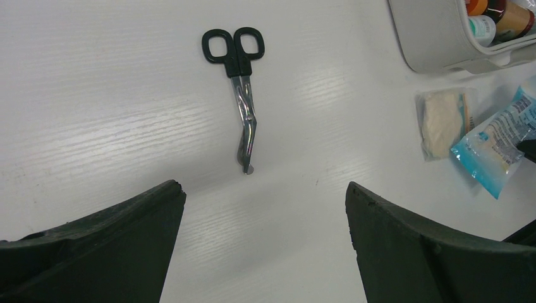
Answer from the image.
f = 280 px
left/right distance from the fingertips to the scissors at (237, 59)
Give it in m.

left 0.031 m

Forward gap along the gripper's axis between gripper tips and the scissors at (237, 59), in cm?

16.2 cm

